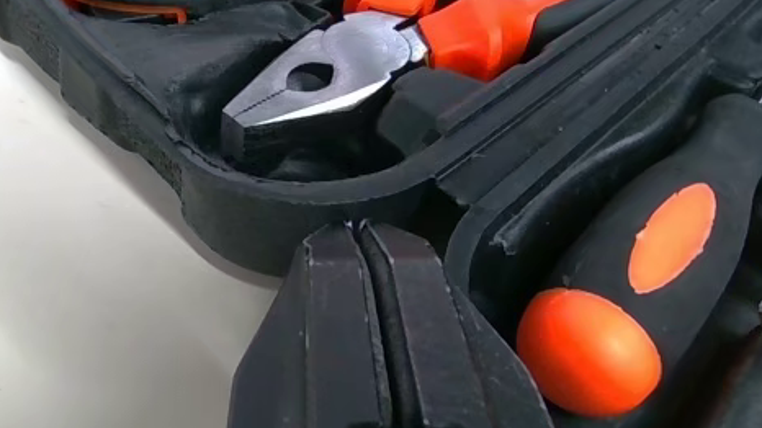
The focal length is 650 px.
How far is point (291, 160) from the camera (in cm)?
11.6
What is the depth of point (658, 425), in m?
0.101
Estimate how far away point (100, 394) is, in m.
0.108
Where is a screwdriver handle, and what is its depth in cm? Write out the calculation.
Pixel: (633, 293)
Endpoints: (602, 213), (720, 295)
Size in the image = √((720 − 602)² + (295 − 213)²) = 144 px
Physical size ≈ 2.3 cm
Distance = focal length × physical size ÷ size in the image = 650 × 2.3 ÷ 144 = 10.4 cm
